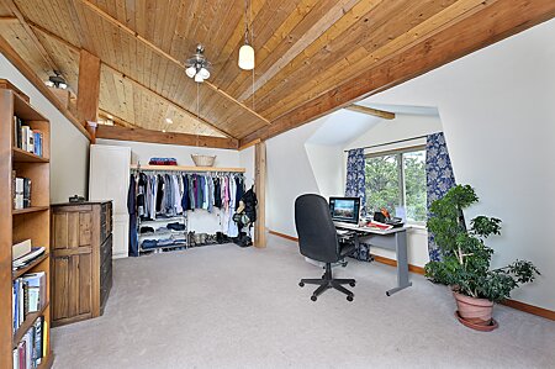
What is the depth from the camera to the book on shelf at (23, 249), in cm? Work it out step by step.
Edge pixels: (11, 253), (31, 243)
Actual span parallel to the image plane: about 12.6 cm
Span in the image = sqrt((31 - 11)^2 + (253 - 243)^2) = 22 px
Focal length: about 250 px
Depth = focal length * actual span / span in the image = 250 * 12.6 / 22 = 143.2 cm
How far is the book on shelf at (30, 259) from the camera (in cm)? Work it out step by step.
Edge pixels: (12, 268), (45, 247)
Actual span parallel to the image plane: about 22.8 cm
Span in the image = sqrt((45 - 12)^2 + (268 - 247)^2) = 39 px
Depth = focal length * actual span / span in the image = 250 * 22.8 / 39 = 146.2 cm
